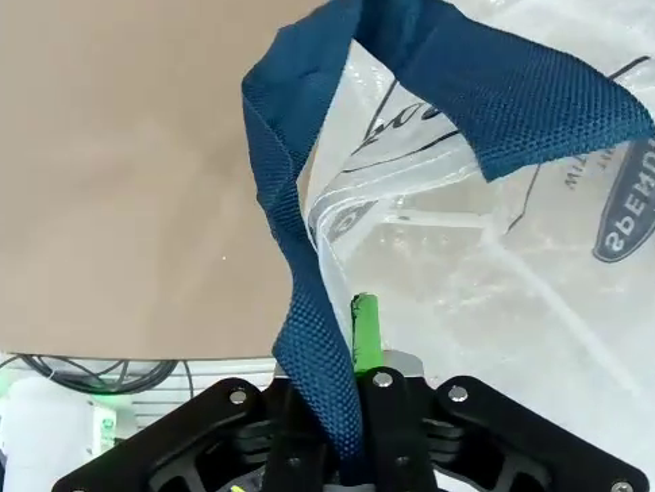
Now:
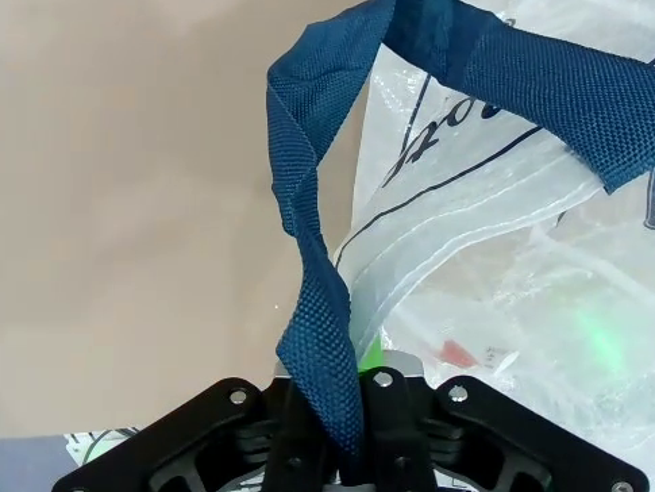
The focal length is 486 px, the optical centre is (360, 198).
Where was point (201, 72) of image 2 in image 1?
[213, 1]
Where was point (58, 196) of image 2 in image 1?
[35, 89]
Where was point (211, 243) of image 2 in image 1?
[174, 175]
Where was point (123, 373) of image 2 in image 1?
[50, 293]
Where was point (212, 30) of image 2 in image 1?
out of view
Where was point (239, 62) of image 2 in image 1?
[252, 2]
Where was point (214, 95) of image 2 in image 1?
[218, 26]
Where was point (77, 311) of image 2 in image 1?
[21, 215]
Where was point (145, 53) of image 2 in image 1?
out of view
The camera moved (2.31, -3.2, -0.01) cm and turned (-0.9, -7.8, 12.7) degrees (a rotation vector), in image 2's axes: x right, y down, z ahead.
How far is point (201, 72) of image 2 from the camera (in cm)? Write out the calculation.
Same point in image 1: (213, 1)
Lens distortion: too large to triangulate
Estimated depth ~ 31.4 cm
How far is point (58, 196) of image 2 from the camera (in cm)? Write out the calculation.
Same point in image 1: (35, 89)
Lens distortion: too large to triangulate
Estimated depth ~ 30.8 cm
